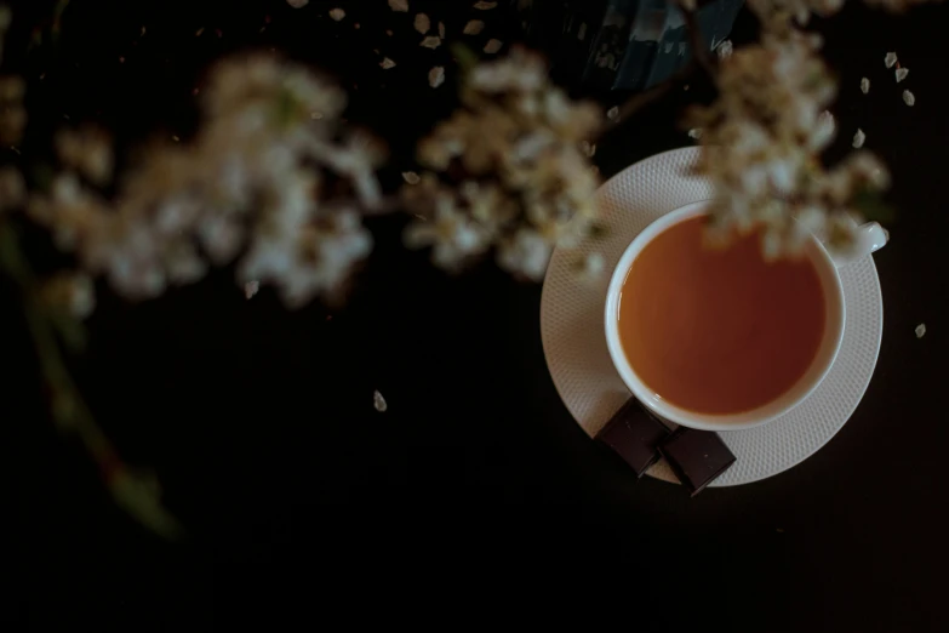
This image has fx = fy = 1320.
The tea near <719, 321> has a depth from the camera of 57.0 cm.
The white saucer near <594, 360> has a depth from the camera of 57.6 cm.
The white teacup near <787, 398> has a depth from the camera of 55.8 cm.
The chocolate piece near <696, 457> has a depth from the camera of 57.2 cm.
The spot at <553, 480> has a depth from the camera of 60.8 cm.
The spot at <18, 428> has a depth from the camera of 61.8 cm.
